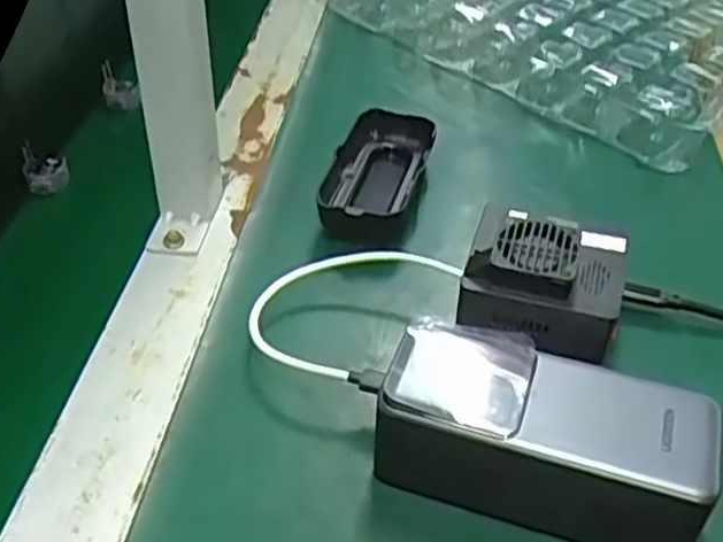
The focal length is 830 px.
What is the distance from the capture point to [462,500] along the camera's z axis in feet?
1.12

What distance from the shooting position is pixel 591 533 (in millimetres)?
328

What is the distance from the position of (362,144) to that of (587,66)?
0.17m

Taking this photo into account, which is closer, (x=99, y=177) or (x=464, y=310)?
(x=464, y=310)

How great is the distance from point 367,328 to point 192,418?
10.4 centimetres

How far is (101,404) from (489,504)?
17.9 centimetres

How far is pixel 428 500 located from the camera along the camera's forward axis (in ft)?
1.13

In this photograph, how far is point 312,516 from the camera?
1.119 ft

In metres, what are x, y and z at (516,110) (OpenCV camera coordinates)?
(0.109, -0.112, 0.579)

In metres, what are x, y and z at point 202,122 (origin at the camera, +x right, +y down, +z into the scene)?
(-0.085, -0.080, 0.445)

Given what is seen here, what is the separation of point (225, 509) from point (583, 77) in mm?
372

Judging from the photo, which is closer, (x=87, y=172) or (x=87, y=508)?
(x=87, y=508)

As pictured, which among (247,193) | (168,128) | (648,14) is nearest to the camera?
(168,128)

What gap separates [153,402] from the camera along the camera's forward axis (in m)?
0.38

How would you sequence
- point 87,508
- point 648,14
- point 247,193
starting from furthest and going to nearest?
point 648,14, point 247,193, point 87,508

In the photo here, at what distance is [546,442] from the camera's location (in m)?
0.31

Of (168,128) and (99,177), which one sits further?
(99,177)

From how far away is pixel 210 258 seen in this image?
1.480 ft

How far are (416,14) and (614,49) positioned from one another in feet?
0.50

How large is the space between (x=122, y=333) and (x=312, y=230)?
119mm

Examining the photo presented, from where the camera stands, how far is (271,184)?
496 millimetres

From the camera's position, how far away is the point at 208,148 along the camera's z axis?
455 mm

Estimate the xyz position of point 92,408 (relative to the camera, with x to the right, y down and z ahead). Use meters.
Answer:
(-0.122, 0.062, 0.375)
